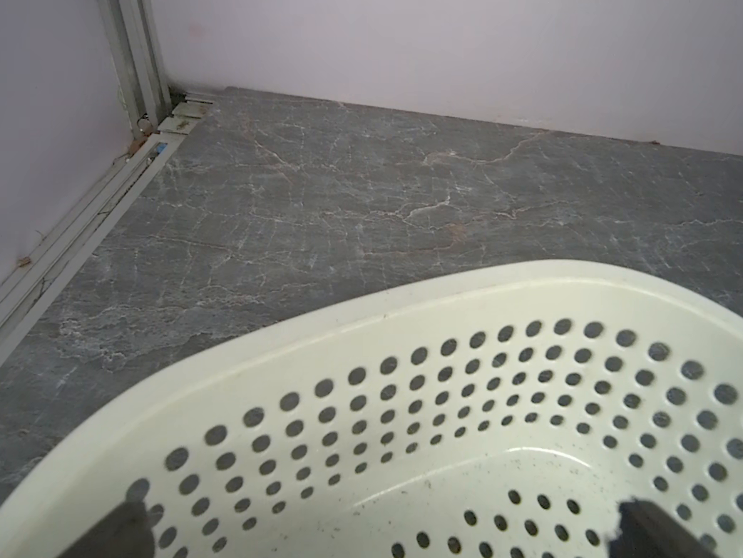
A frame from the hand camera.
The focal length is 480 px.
Prompt: how far is the hand from the perforated basket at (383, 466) at the finger tips
A rough figure will do.
Response: The separation between the fingertips and the perforated basket measures 10cm.

